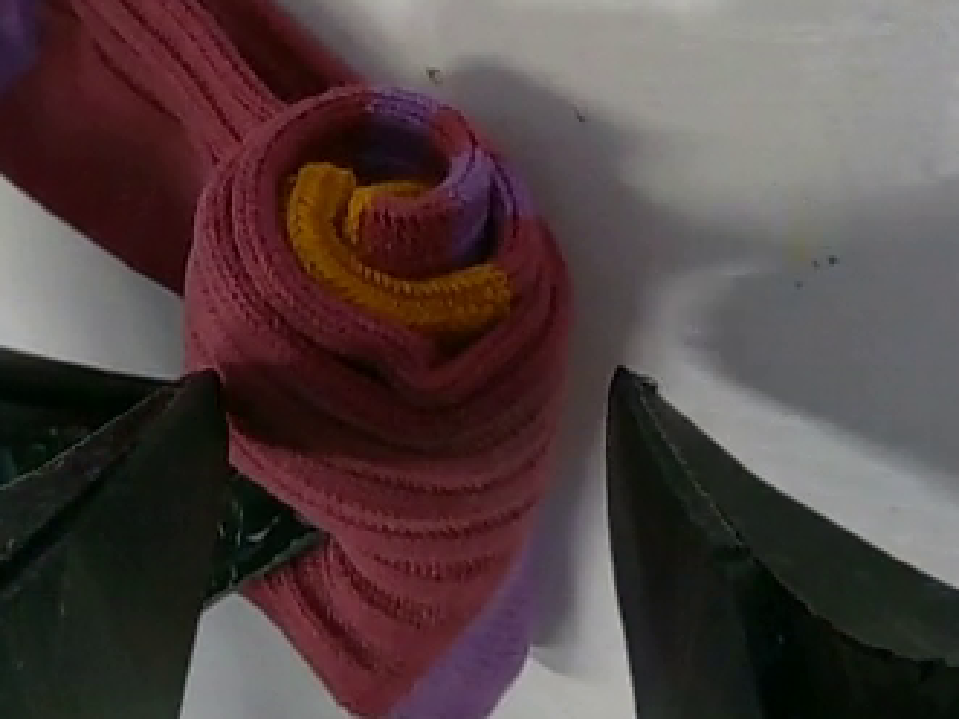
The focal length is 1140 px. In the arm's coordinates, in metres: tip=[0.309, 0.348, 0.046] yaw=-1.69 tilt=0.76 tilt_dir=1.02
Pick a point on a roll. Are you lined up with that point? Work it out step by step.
Roll: pixel (386, 297)
Where the gripper would land, going straight down: (411, 407)
Error right in the image ~ -0.003 m
Error up in the image ~ 0.016 m
Image right, in the arm's axes = (cos(yaw), sin(yaw)) = (cos(-1.69), sin(-1.69)) = (-0.119, -0.993)
Image up, in the arm's axes = (-sin(yaw), cos(yaw)) = (0.993, -0.119)
Move = error right * image right + error up * image up = -0.003 * (-0.119, -0.993) + 0.016 * (0.993, -0.119) = (0.016, 0.001) m
Goal = tip + move = (0.309, 0.348) + (0.016, 0.001) = (0.325, 0.349) m
Length of the move = sqrt(0.016**2 + 0.001**2) = 0.016 m
Lined up (within 0.02 m)? 0.016 < 0.02, so yes
